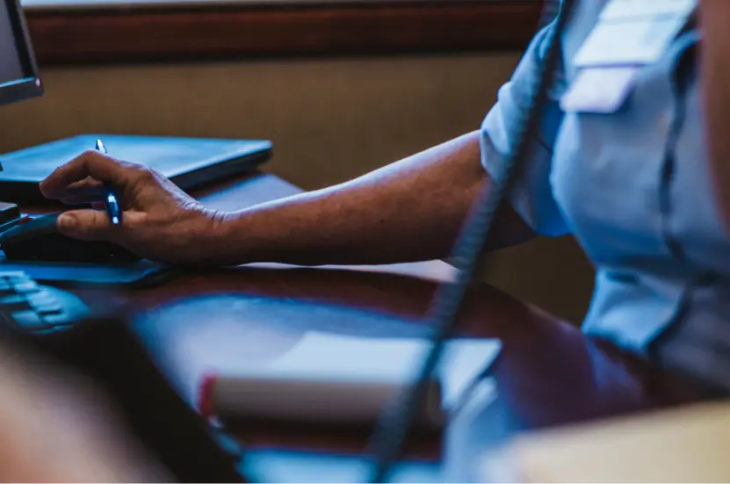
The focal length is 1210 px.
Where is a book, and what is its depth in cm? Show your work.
Pixel: (344, 381)
Opposite edges: (202, 394), (489, 365)
Apparent span = sqrt((489 - 202)**2 + (394 - 365)**2) = 288 px
Physical span ~ 19.8 cm
Depth = focal length * physical span / apparent span = 1210 * 19.8 / 288 = 83.2 cm
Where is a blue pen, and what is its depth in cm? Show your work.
Pixel: (111, 195)
Opposite edges: (99, 140), (117, 224)
Apparent span = sqrt((117 - 99)**2 + (224 - 140)**2) = 86 px
Physical span ~ 8.2 cm
Depth = focal length * physical span / apparent span = 1210 * 8.2 / 86 = 115.4 cm
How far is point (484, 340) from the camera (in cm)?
93.9
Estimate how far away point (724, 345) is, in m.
0.930
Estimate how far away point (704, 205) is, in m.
0.899
